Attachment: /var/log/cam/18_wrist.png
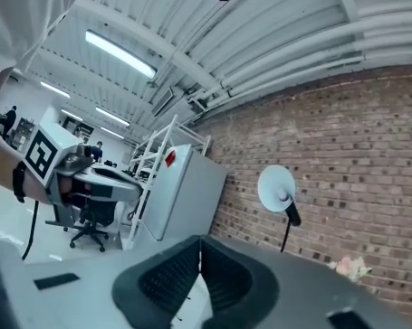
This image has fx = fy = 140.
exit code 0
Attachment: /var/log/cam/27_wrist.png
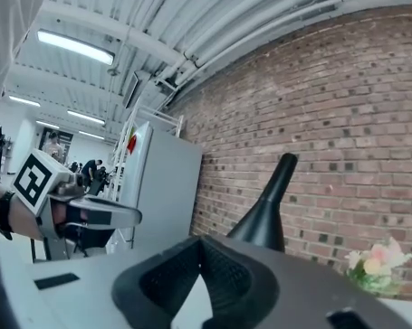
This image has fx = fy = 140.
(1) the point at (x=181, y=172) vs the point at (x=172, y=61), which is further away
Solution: the point at (x=172, y=61)
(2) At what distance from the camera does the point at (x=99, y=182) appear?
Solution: about 1.48 m
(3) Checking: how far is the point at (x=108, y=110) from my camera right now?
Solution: about 3.18 m
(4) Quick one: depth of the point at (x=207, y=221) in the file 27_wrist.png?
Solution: about 1.09 m
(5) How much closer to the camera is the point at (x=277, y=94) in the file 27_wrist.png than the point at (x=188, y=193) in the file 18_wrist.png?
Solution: 0.30 m
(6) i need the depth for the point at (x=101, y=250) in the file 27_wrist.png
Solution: about 1.34 m
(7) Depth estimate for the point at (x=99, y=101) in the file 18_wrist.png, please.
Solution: about 3.42 m
